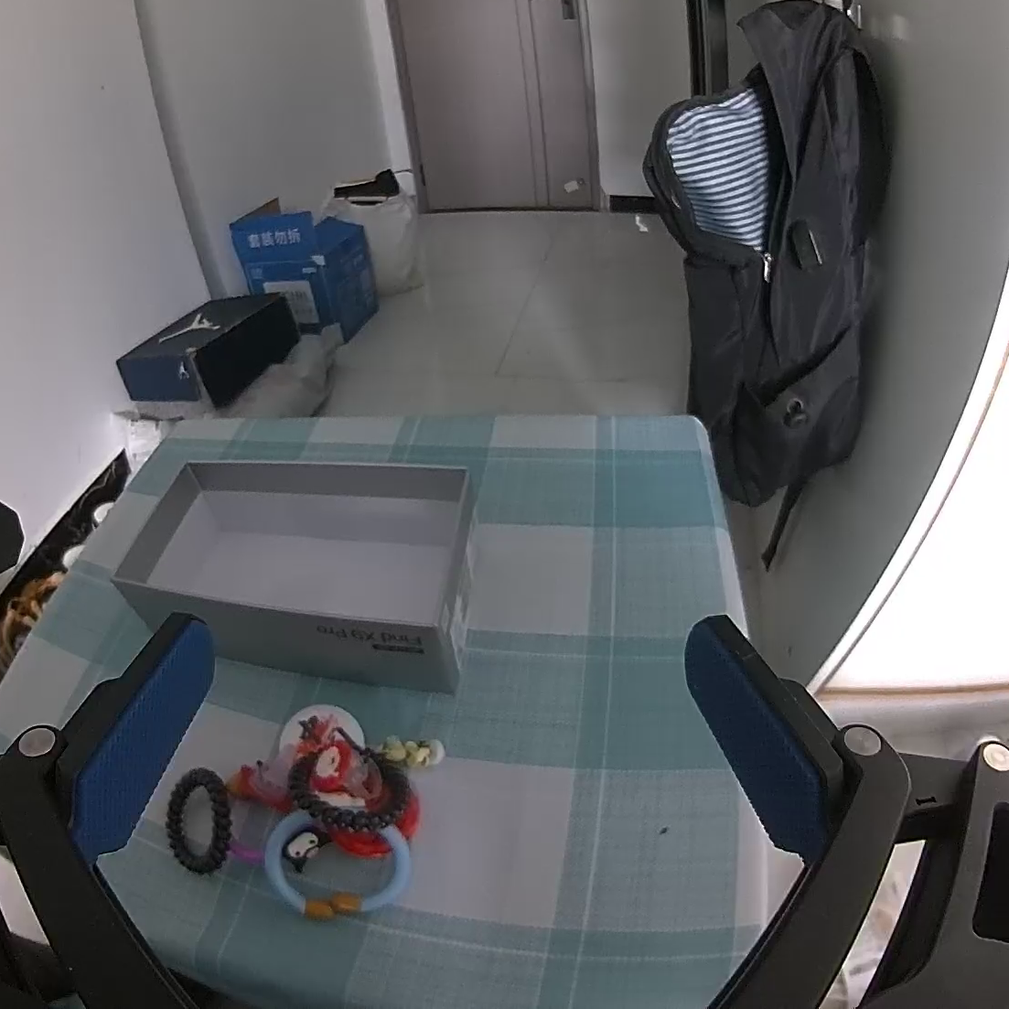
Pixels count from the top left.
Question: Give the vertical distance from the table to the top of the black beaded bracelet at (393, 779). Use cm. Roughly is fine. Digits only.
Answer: 4

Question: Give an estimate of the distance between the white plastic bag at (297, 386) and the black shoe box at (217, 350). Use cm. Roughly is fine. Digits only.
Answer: 20

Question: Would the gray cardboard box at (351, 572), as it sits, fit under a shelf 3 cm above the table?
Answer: no

